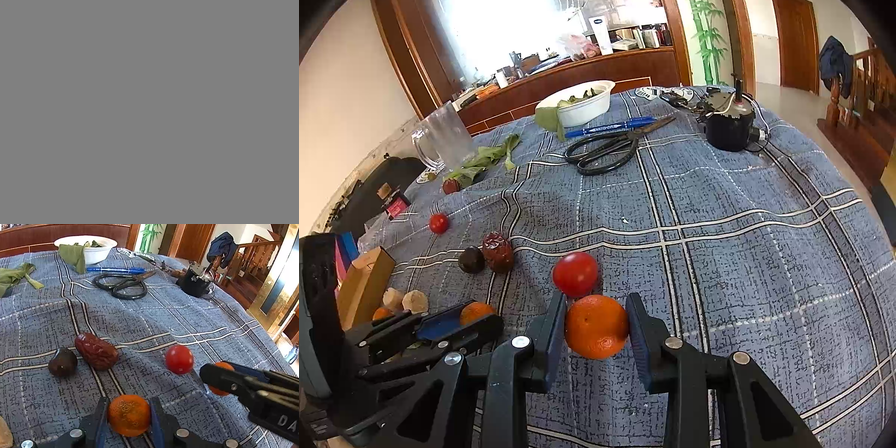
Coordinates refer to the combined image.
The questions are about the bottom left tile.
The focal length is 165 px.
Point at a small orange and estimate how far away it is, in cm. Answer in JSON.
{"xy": [129, 415], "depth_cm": 10.1}
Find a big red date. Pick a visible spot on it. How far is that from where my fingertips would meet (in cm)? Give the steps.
Where the fingertips would meet: pixel (129, 401), depth ≈ 13.1 cm
Big red date: pixel (96, 350), depth ≈ 13.8 cm
Ahead = object depth − fingertip depth = 13.8 − 13.1 = 0.7 cm
Right of the fingertips ≈ -2.8 cm
Down from the fingertips ≈ -4.1 cm
Distance = √(ahead² + right² + down²) = √(0.7² + (-2.8)² + (-4.1)²) = 5.0 cm
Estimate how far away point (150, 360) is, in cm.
16.3
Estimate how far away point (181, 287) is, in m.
0.321
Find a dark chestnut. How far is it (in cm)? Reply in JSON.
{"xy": [62, 362], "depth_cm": 12.7}
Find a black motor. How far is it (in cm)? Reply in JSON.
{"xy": [196, 281], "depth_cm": 28.1}
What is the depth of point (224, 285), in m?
2.428
